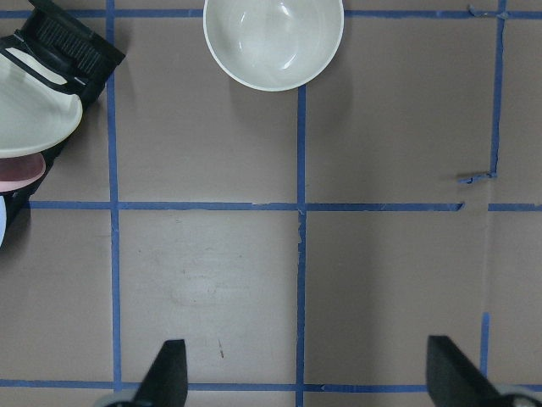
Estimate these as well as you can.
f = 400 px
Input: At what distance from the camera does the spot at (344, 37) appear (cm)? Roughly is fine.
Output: Approx. 47 centimeters
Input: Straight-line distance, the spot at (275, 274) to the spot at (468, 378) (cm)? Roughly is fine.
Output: Approx. 40 centimeters
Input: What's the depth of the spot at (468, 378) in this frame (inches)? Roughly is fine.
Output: Approx. 5 inches
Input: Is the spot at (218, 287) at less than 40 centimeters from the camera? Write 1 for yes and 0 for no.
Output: 0
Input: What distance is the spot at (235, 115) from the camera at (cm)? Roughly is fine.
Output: Approx. 49 centimeters
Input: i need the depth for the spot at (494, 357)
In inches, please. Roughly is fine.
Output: Approx. 21 inches
